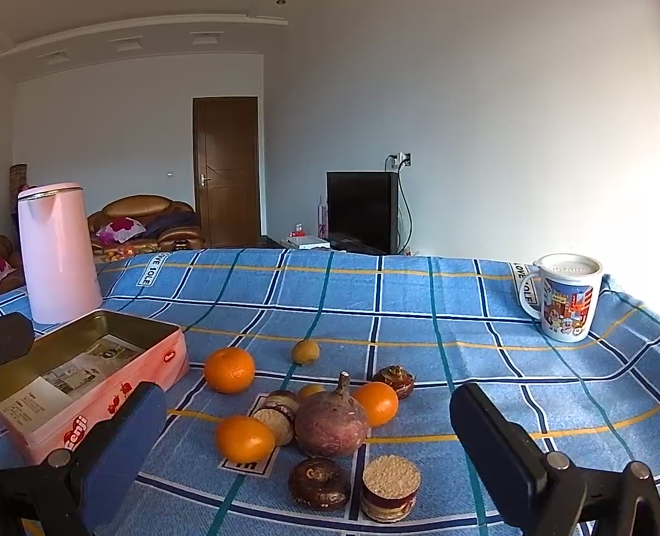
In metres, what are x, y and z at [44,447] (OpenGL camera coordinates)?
(-0.189, -0.117, -0.144)

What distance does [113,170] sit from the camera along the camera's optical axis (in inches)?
138.24

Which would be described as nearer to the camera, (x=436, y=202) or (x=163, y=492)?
(x=163, y=492)

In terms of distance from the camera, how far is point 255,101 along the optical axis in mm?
4175

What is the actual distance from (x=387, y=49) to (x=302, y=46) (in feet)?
4.987

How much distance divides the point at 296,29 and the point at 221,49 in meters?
1.354

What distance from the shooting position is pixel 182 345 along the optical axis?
30.6 centimetres

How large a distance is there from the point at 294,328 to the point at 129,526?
0.306 meters

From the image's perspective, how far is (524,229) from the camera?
1166 mm

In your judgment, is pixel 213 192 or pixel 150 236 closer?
pixel 150 236

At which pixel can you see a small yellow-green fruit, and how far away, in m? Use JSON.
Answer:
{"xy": [304, 351], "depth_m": 0.334}

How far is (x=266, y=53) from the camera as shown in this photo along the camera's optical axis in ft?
12.615

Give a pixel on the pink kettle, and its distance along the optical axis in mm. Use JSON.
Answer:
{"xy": [58, 252], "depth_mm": 396}

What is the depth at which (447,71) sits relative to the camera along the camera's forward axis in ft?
4.469

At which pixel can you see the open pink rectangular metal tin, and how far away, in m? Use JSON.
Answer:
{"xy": [91, 376], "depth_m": 0.282}

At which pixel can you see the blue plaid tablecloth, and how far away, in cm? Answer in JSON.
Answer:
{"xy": [471, 304], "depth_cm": 45.4}

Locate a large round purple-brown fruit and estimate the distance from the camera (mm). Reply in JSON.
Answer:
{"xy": [332, 426], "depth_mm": 199}

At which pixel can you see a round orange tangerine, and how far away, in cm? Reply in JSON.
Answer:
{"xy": [229, 369], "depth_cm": 27.8}

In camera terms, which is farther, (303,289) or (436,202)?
(436,202)

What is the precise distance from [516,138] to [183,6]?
3.383 m

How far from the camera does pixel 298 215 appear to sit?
11.244 ft

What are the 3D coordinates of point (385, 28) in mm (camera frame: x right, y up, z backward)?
(360, 1451, -1686)

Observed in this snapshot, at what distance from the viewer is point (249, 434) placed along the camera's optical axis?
202 mm
